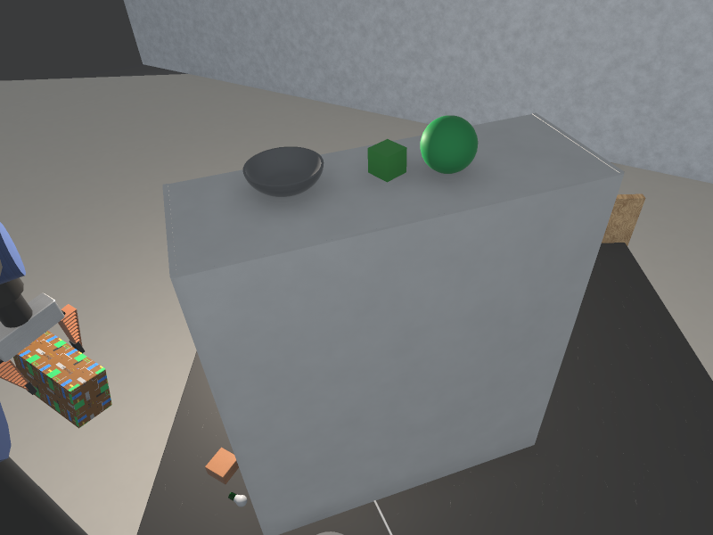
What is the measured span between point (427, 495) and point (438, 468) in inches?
2.03

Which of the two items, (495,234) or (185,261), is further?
(495,234)

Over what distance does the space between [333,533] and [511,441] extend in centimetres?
35.2

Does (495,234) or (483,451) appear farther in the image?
(483,451)

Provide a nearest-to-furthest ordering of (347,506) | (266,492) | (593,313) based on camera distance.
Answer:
(266,492)
(347,506)
(593,313)

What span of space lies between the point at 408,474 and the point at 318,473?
181 mm

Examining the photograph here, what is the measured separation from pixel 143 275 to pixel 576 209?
2.542m

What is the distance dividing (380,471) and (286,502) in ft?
0.515

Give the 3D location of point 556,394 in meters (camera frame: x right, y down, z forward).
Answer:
(0.411, 0.261, 1.059)

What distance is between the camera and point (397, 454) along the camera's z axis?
0.832m

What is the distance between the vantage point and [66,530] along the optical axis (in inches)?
17.66

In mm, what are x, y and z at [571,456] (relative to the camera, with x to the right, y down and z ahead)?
(399, 349, 955)

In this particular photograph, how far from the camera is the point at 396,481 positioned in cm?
88.6

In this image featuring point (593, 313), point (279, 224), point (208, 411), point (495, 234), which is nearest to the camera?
point (279, 224)

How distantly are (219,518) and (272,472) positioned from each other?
232 mm

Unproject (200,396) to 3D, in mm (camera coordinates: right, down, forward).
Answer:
(-331, 273, 1092)

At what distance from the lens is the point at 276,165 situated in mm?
629

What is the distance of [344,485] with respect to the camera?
83.8cm

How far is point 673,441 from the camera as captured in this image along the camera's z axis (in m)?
0.969

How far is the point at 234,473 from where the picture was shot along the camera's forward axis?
3.134 ft

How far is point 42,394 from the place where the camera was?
93.5cm

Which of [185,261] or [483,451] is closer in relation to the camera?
[185,261]

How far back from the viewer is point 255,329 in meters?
0.565
